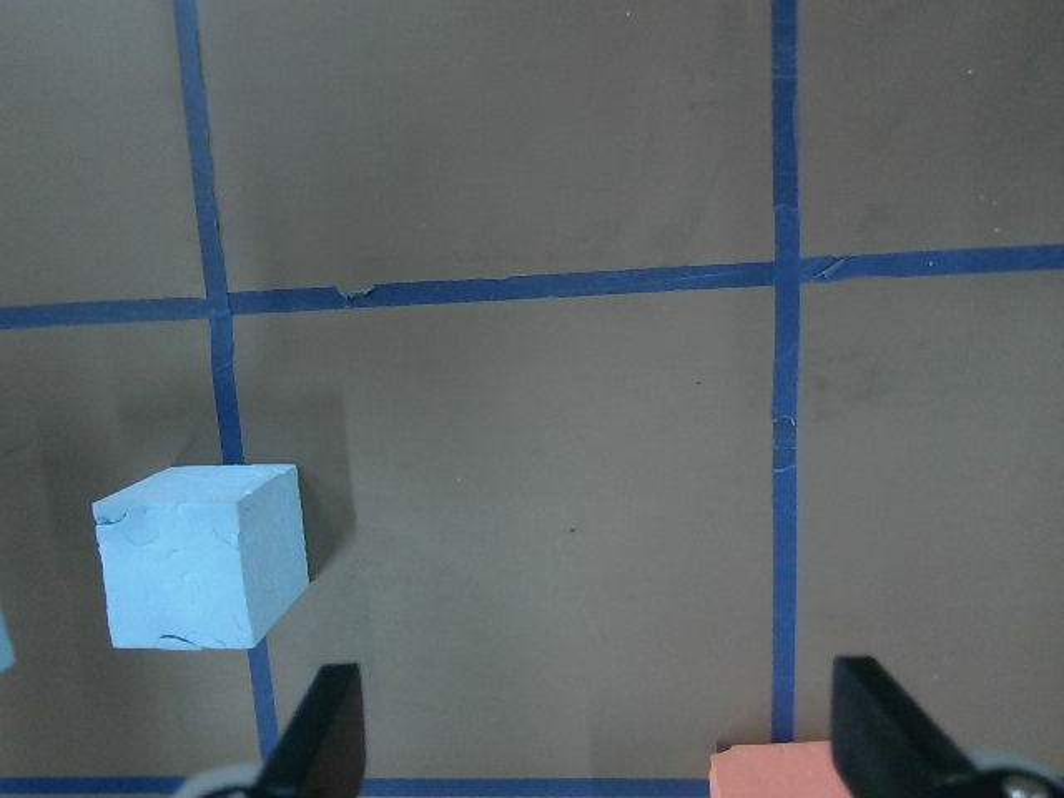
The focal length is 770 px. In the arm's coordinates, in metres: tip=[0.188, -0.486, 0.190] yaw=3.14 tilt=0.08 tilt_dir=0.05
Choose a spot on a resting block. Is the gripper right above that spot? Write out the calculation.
Resting block: pixel (200, 557)
Where the gripper would land: (596, 481)
Error right in the image ≈ -0.154 m
Error up in the image ≈ -0.016 m
Image right, in the arm's axes = (cos(yaw), sin(yaw)) = (cos(3.14), sin(3.14)) = (-1.000, 0.002)
Image up, in the arm's axes = (-sin(yaw), cos(yaw)) = (-0.002, -1.000)
Move = error right × image right + error up × image up = -0.154 × (-1.000, 0.002) + (-0.016) × (-0.002, -1.000) = (0.154, 0.016) m
Goal = tip + move = (0.188, -0.486) + (0.154, 0.016) = (0.342, -0.470) m
Distance to move = √(0.154² + 0.016²) = 0.155 m
Lined up (within 0.02 m)? 0.155 ≥ 0.02, so no
